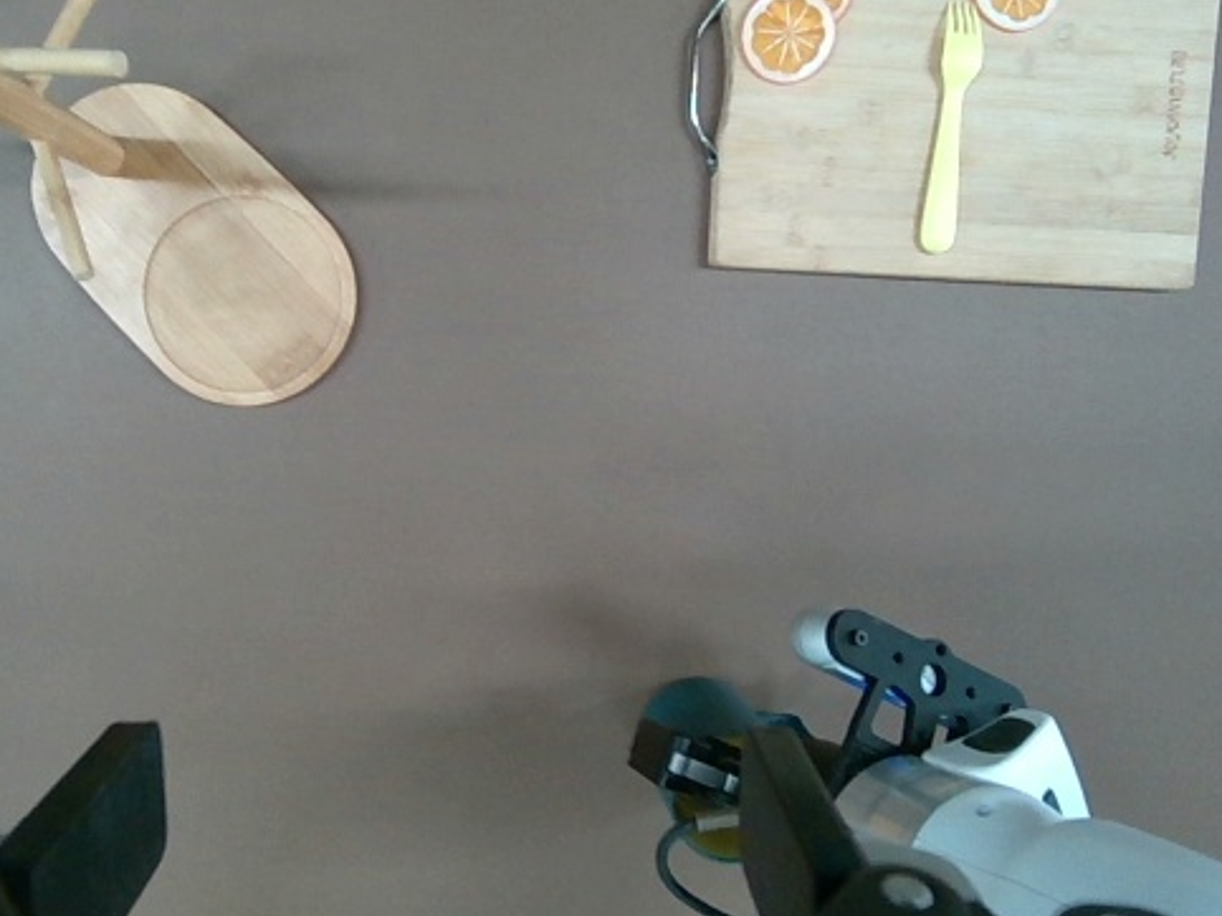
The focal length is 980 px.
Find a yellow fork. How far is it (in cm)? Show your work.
Pixel: (965, 41)
Opposite edges: (938, 252), (968, 3)
Span in the image = sqrt((968 - 938)^2 + (252 - 3)^2) = 251 px
True span ≈ 15.8 cm
Distance from the camera = focal length * true span / span in the image = 980 * 15.8 / 251 = 61.7 cm
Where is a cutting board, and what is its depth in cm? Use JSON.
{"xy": [1089, 105], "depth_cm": 63.1}
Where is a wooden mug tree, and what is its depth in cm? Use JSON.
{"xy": [228, 277], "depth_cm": 59.8}
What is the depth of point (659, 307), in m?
0.634
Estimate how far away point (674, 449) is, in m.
0.642
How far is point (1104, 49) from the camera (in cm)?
62.9
